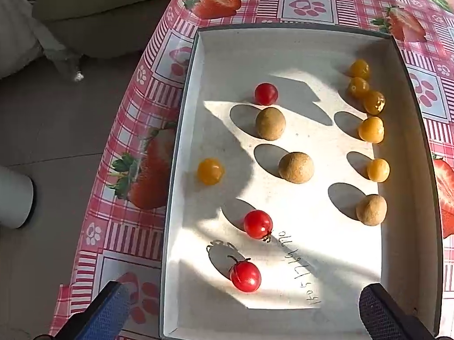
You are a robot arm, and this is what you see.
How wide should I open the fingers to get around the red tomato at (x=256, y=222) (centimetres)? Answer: 2.2
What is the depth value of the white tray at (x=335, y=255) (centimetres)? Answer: 20.6
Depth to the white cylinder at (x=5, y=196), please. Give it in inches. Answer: 29.6
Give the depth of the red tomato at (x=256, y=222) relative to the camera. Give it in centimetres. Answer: 20.2
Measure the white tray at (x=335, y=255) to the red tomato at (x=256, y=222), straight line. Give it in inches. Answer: 2.7
